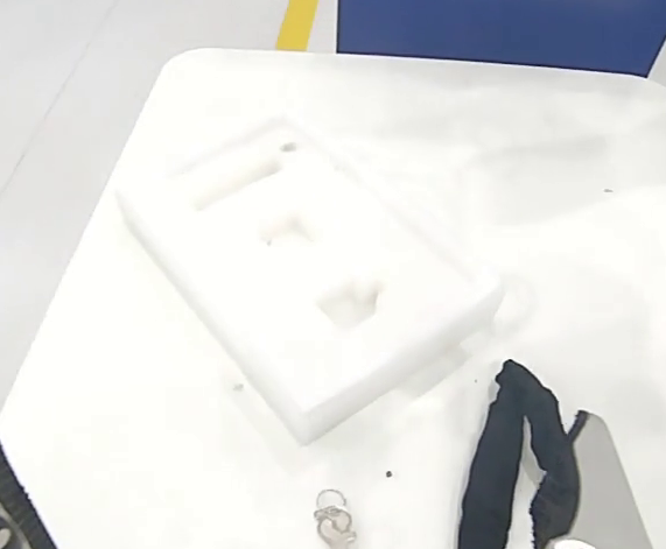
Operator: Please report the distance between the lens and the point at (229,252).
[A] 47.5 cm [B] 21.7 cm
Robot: [A]
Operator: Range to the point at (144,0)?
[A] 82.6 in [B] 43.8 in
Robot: [A]
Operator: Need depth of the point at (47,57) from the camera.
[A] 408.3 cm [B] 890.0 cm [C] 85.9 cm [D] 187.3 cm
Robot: [D]
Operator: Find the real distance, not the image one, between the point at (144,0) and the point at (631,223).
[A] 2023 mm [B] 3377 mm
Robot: [A]
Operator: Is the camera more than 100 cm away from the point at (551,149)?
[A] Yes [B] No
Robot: [B]
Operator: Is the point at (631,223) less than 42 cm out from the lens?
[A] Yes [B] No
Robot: [B]
